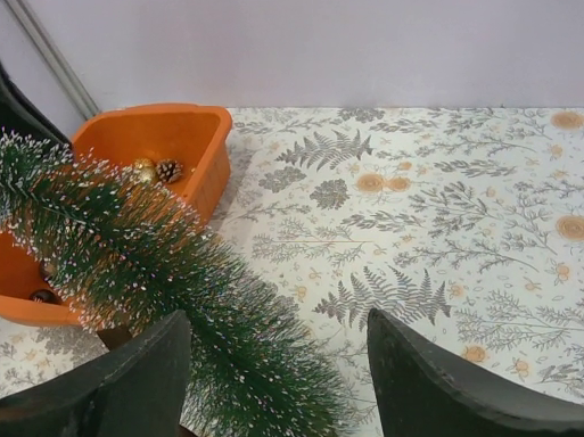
Query: On a centred gripper, which side is a bumper pad against the tree least needed, right or left?
(a) left
(b) right
Result: (b)
Query: If this photo were rotated 360 degrees, which side would the tree be on, left or right?
(a) right
(b) left
Result: (b)
